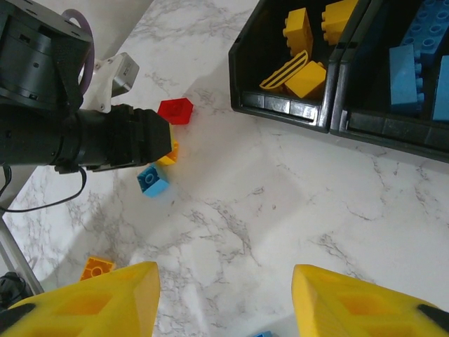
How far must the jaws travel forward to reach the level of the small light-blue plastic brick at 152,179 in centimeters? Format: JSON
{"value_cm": 24.9}
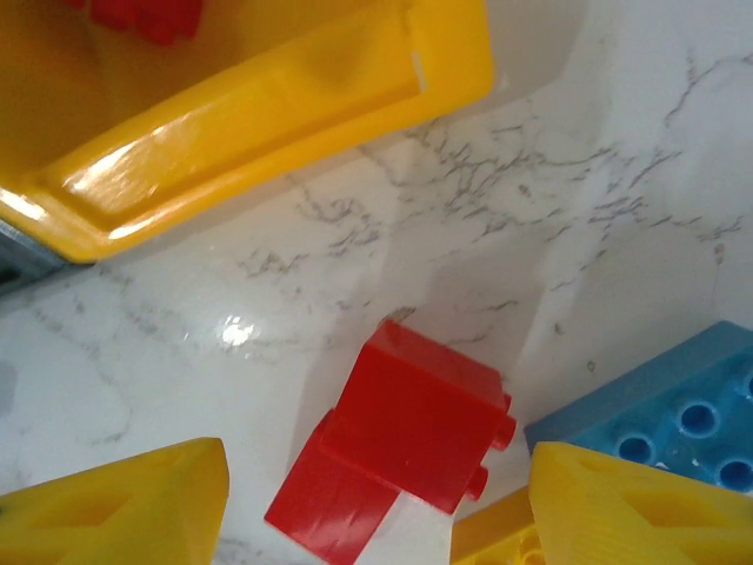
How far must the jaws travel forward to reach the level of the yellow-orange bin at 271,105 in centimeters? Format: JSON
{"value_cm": 4.1}
